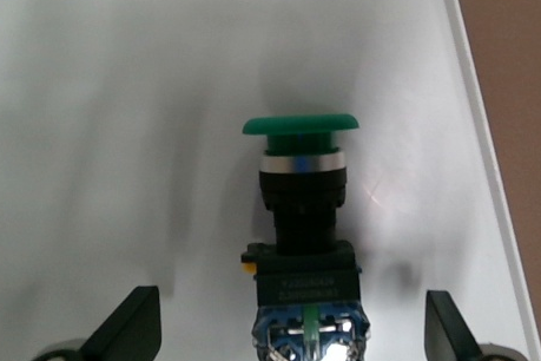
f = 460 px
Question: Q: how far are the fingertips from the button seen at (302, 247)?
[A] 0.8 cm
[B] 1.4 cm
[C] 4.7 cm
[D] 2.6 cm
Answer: D

